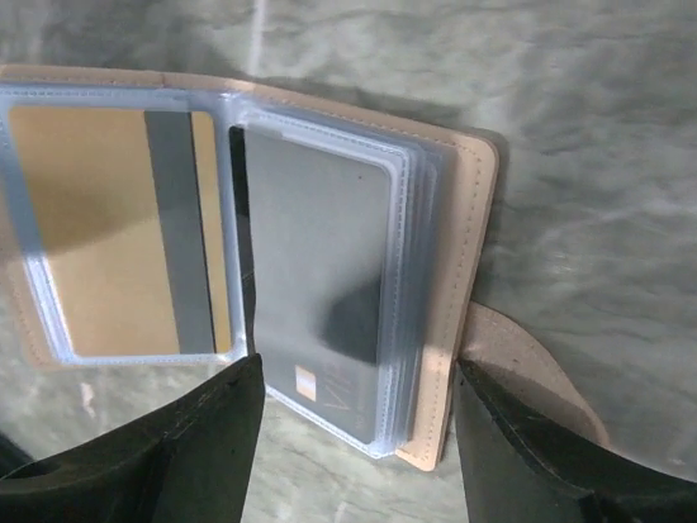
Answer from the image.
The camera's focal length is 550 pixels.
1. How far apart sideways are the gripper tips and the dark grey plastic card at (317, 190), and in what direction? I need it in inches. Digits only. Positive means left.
+0.4
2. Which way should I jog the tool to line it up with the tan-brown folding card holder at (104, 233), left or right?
left
